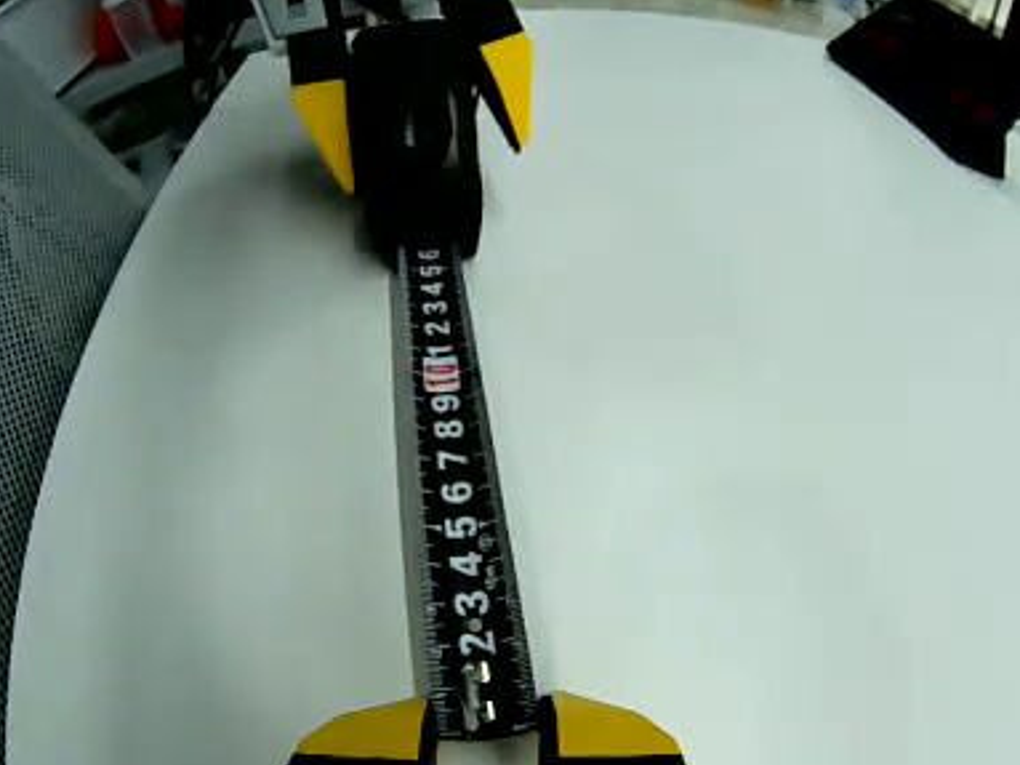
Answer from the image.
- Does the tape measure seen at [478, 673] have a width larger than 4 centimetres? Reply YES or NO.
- NO
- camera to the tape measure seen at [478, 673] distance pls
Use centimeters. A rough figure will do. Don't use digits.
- Twelve centimetres
